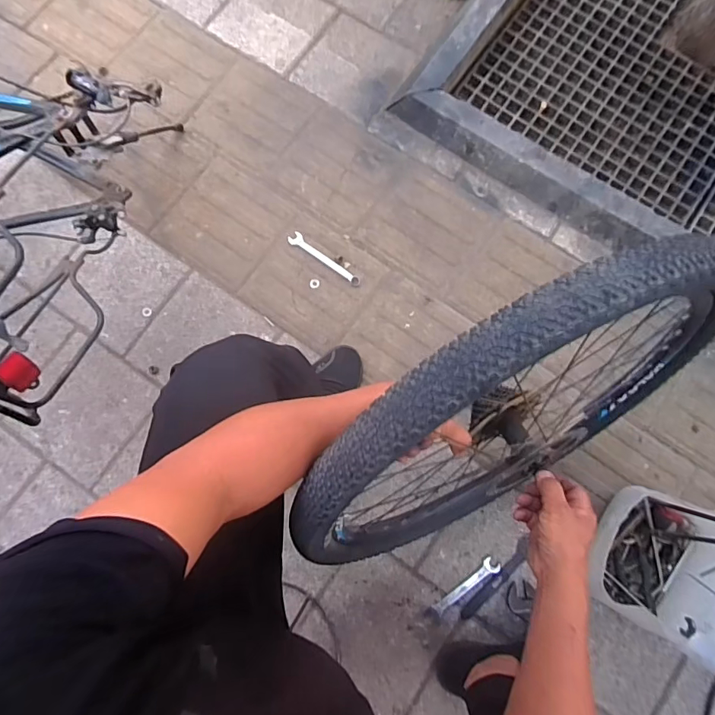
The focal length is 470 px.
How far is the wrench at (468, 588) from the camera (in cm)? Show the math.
Edge pixels: (435, 619), (498, 563)
Real size parallel to the image plane ≈ 16.6 cm
Size in the image = √((498 − 435)² + (619 − 563)²) = 84 px
Depth = focal length × real size ÷ size in the image = 470 × 16.6 ÷ 84 = 92.9 cm
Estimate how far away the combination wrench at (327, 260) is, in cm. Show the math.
Edge pixels: (288, 236), (359, 281)
Real size parallel to the image plane ≈ 18.8 cm
Size in the image = √((359 − 288)² + (281 − 236)²) = 84 px
Depth = focal length × real size ÷ size in the image = 470 × 18.8 ÷ 84 = 105.2 cm
